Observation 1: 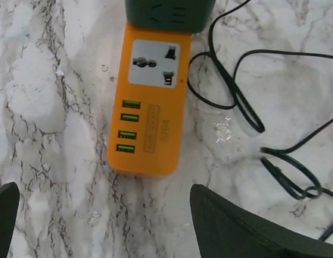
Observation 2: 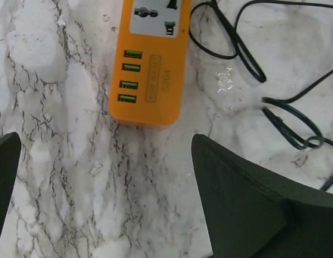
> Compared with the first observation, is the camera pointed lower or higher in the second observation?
lower
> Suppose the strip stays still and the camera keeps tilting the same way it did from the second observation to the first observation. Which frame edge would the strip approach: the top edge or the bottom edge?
the bottom edge
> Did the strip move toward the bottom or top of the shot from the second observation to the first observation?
bottom
